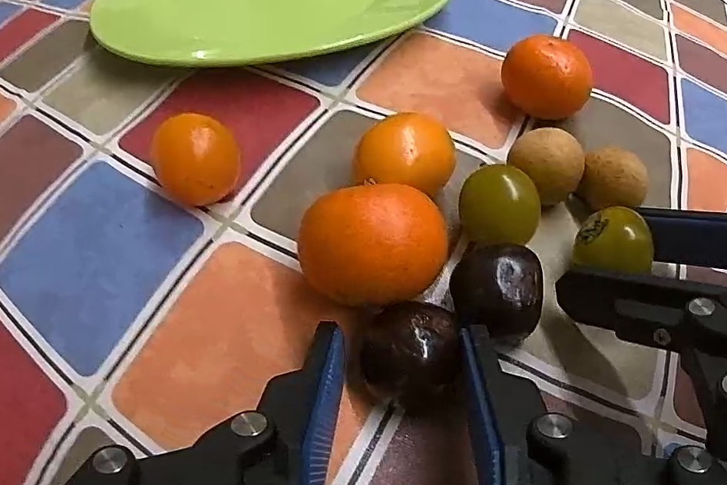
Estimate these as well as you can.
Question: Sweeping your gaze up the frame from its lower edge, which would you notice first, the dark purple fruit at pixel 411,352 or the biggest?
Answer: the dark purple fruit

Question: Suppose the image is rotated 180 degrees. Which of the dark purple fruit at pixel 411,352 or the biggest would end up nearer the top edge?
Answer: the dark purple fruit

